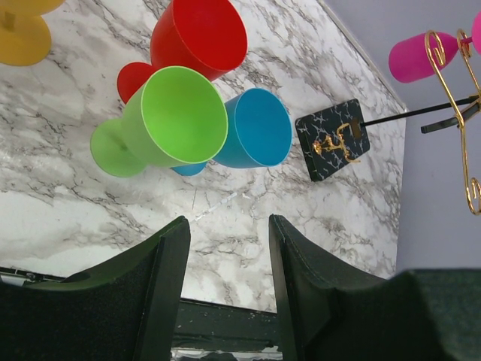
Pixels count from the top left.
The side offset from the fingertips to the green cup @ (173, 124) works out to 2.6 in left.
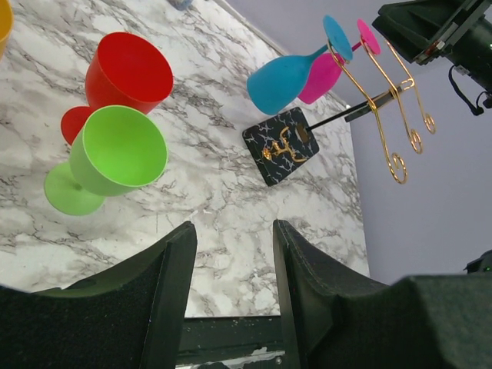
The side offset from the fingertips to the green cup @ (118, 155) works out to 5.6 in left.
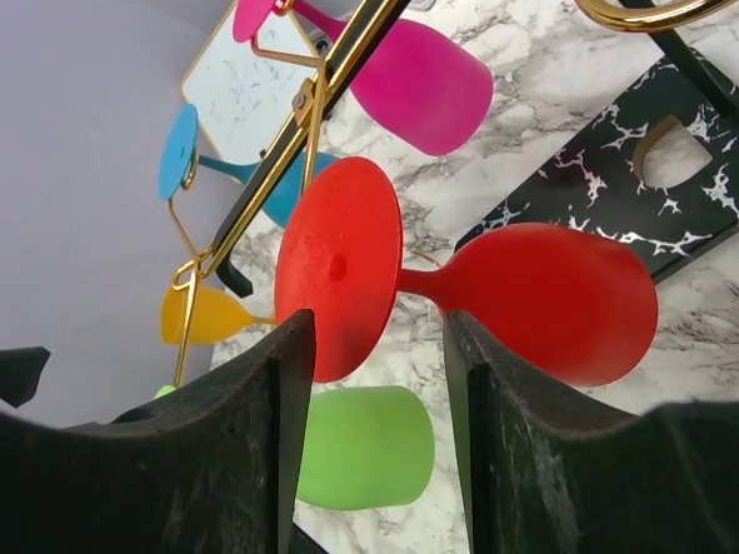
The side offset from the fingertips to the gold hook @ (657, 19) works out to 2.3 in right.
